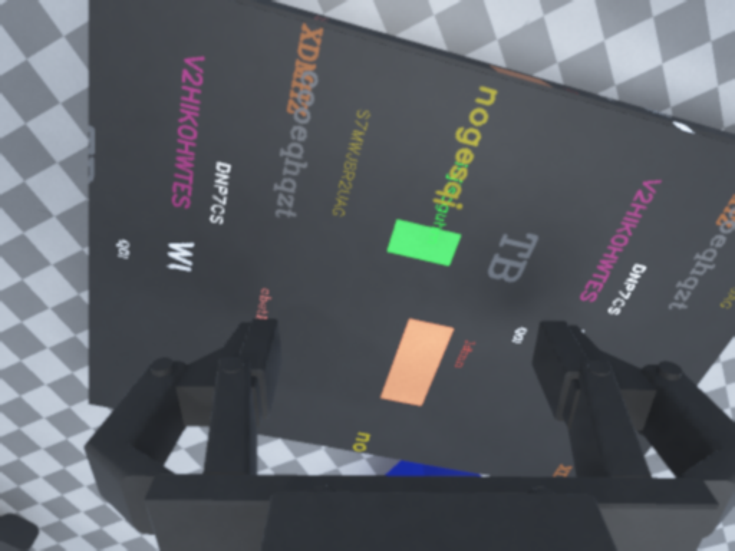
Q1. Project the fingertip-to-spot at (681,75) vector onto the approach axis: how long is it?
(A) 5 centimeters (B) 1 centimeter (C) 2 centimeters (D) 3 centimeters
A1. D

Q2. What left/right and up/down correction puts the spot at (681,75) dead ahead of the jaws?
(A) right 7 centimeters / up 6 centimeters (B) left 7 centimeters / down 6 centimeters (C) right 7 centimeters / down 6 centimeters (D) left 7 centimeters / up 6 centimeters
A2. A

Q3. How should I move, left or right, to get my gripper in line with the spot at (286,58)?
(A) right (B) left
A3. B

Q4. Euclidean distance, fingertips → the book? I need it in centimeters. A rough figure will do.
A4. 3 centimeters.

